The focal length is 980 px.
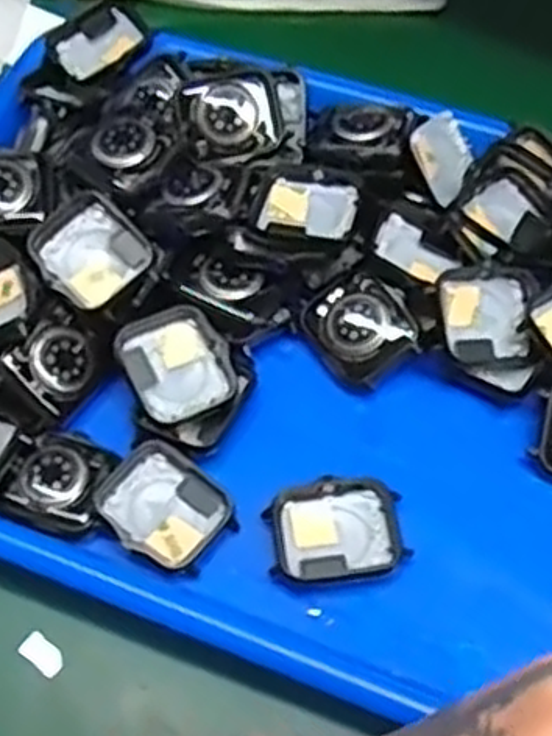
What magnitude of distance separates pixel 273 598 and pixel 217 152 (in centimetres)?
18.4

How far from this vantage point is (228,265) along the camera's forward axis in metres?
0.39

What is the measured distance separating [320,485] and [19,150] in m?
0.18

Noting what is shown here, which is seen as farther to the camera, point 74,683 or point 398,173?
point 398,173

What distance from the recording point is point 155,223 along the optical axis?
0.40 meters

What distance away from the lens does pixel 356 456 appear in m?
0.37

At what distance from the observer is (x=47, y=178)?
0.40m

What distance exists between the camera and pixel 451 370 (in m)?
0.38

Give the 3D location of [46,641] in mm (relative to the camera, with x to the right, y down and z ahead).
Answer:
(-80, 95, 336)

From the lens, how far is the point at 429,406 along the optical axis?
0.38m

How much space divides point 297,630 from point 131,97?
0.764 ft

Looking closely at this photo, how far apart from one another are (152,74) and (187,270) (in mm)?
96

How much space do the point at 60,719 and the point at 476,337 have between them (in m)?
0.21

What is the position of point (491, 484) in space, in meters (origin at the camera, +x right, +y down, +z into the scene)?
(0.080, 0.043, 0.362)

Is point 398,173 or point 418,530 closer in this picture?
point 418,530

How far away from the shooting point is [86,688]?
332 mm

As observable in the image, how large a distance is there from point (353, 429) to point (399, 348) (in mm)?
36

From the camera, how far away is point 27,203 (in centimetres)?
39.1

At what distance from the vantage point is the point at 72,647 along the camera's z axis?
344mm

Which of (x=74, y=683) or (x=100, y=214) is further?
(x=100, y=214)

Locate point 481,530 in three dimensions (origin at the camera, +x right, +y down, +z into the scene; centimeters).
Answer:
(7.4, 5.9, 35.4)
